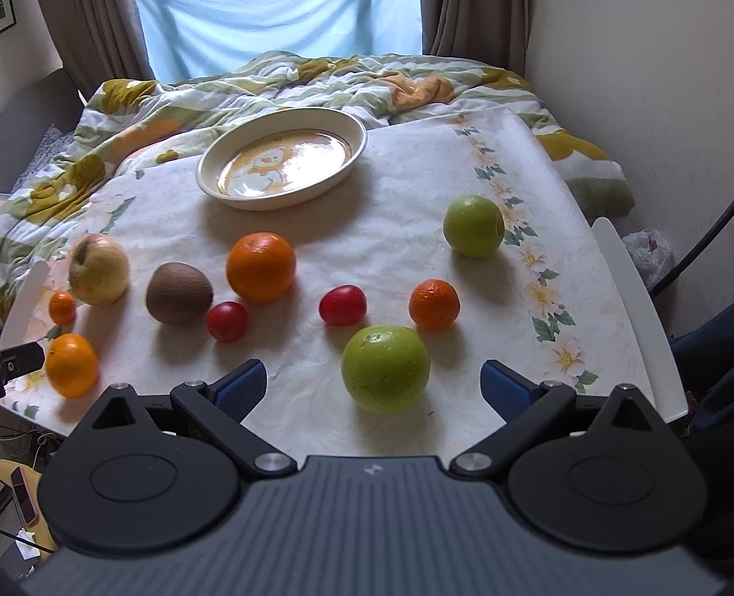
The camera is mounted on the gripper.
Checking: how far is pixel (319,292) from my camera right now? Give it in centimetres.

I'd estimate 26.5 centimetres.

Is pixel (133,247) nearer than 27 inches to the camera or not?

Yep

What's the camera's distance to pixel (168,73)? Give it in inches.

I'd say 47.7 inches.

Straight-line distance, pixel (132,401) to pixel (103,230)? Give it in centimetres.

Best guess: 40.1 centimetres.

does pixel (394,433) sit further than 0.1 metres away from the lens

Yep

